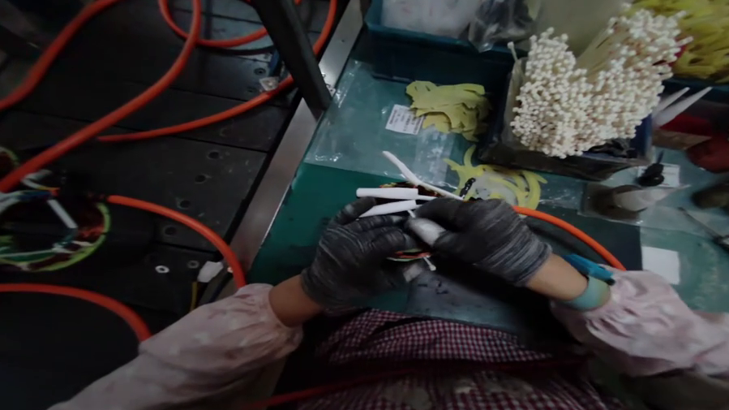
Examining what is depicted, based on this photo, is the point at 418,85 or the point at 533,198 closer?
the point at 533,198

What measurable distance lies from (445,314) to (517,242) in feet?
0.589

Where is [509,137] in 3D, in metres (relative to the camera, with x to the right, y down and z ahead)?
(0.172, -0.106, 0.293)

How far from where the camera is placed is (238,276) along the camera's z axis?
33.4 cm

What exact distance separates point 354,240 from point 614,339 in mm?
249

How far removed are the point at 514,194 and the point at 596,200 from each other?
0.120 meters

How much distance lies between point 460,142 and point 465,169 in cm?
5.9

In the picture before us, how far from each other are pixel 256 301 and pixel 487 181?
0.348 metres

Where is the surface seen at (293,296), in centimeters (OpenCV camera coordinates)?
(-7.0, 12.3, 25.6)

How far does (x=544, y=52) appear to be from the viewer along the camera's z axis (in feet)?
0.797

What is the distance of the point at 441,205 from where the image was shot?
21.2 centimetres

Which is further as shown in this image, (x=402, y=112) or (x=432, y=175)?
(x=402, y=112)

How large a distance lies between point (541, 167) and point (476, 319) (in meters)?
0.294

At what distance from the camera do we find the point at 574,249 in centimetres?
30.4

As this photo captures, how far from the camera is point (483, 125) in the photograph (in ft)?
1.265

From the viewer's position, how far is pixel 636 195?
0.287m

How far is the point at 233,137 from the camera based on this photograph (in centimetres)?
41.9

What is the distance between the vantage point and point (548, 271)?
18.7 centimetres

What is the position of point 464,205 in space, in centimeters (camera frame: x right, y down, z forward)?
(8.2, 0.1, 19.9)

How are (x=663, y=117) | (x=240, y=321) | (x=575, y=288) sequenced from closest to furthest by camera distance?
(x=575, y=288) < (x=240, y=321) < (x=663, y=117)

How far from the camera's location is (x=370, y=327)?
39.2cm

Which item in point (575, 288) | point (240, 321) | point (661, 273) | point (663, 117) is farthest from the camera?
point (663, 117)

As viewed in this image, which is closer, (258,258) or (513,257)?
(513,257)
